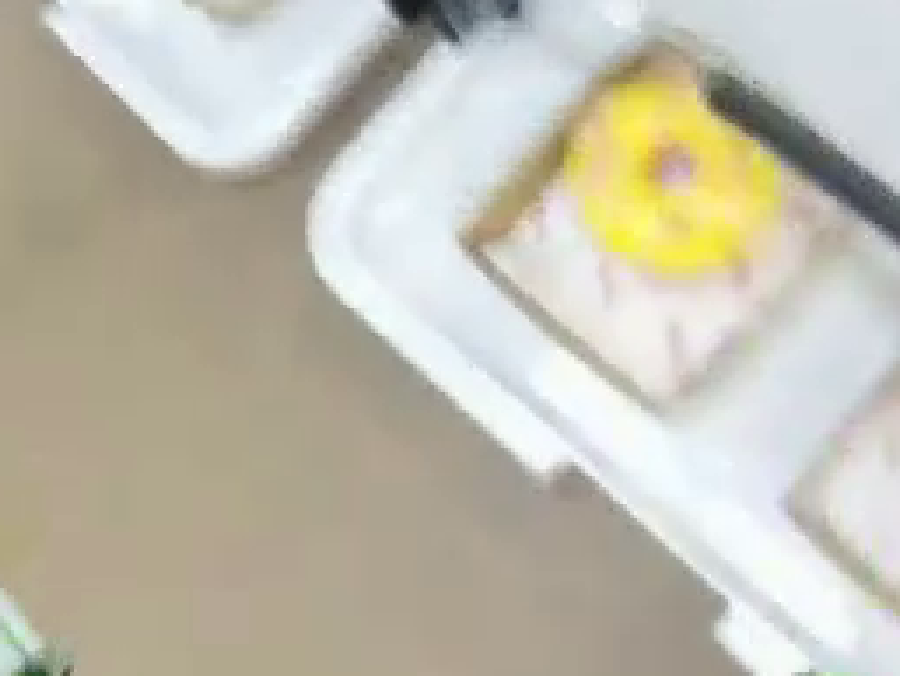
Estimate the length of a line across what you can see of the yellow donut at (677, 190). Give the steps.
Real size ≈ 9.5 cm
Opposite edges: (592, 109), (746, 257)
Size in the image = sqrt((746 - 592)^2 + (257 - 109)^2) = 214 px
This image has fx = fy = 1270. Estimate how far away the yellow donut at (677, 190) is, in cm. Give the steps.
Distance = focal length * real size / size in the image = 1270 * 9.5 / 214 = 56.4 cm
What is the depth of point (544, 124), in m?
0.570
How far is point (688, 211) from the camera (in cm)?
53.5
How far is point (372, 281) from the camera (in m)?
0.590
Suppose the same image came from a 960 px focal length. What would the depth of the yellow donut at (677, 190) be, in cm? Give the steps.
Distance = focal length * real size / size in the image = 960 * 9.5 / 214 = 42.6 cm
